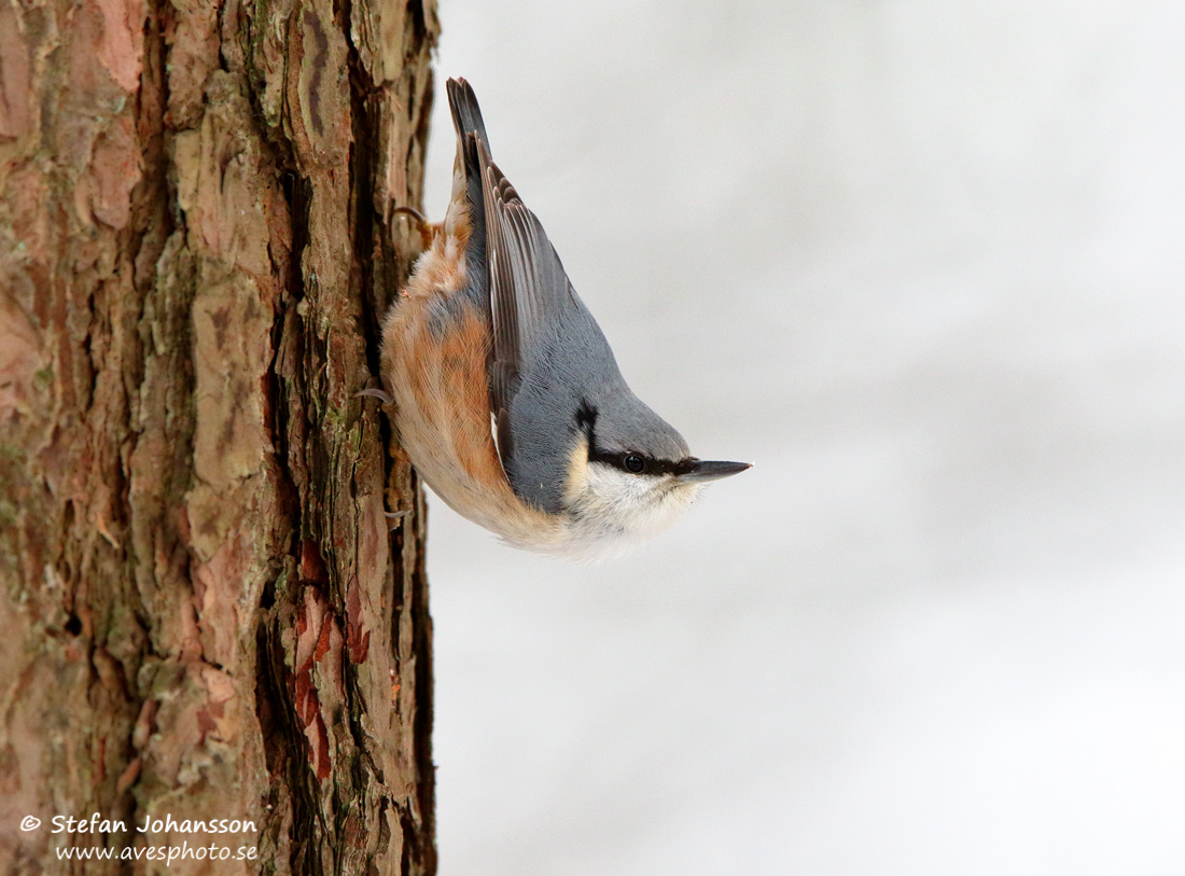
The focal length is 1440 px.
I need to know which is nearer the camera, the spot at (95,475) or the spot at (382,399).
Looks like the spot at (95,475).

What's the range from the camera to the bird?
29.7 centimeters or so.

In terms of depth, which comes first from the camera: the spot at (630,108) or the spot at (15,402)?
The spot at (15,402) is closer.

